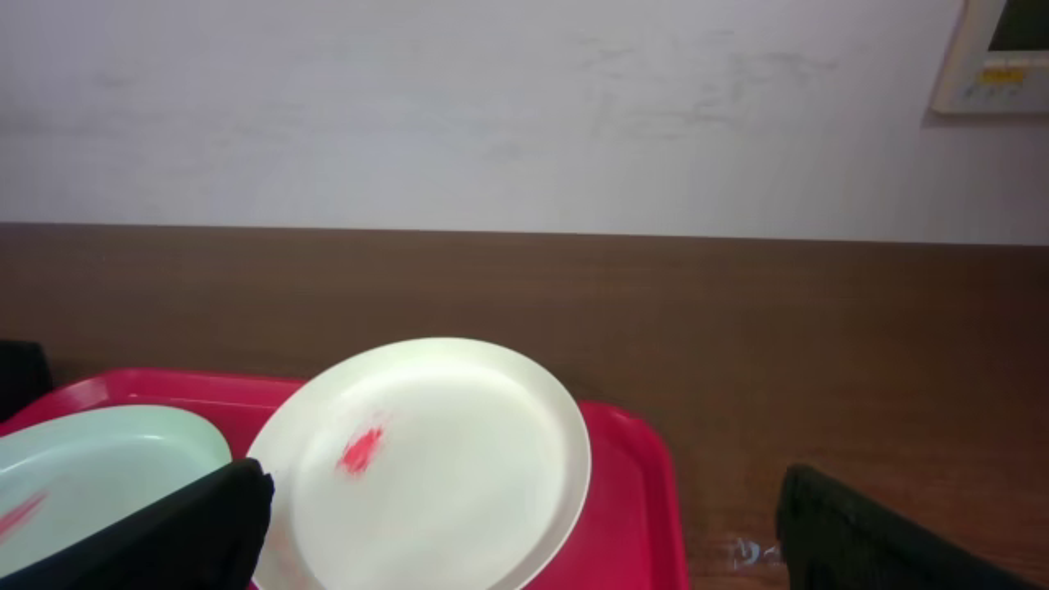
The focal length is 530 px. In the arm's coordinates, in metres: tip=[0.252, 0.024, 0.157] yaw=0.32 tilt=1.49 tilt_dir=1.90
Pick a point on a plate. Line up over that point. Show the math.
Plate: at (423, 449)
Going straight down, the gripper lands: below the picture
Gap right in the picture ≈ -0.062 m
Gap up in the picture ≈ 0.162 m
Picture right, in the arm's axes = (cos(yaw), sin(yaw)) = (cos(0.32), sin(0.32)) = (0.949, 0.315)
Picture up, in the arm's axes = (-sin(yaw), cos(yaw)) = (-0.315, 0.949)
Move = gap right × picture right + gap up × picture up = -0.062 × (0.949, 0.315) + 0.162 × (-0.315, 0.949) = (-0.110, 0.134) m
Goal = tip + move = (0.252, 0.024) + (-0.110, 0.134) = (0.142, 0.158) m
Length of the move = √((-0.110)² + 0.134²) = 0.173 m
Already lined up (within 0.02 m)? 0.173 ≥ 0.02, so no
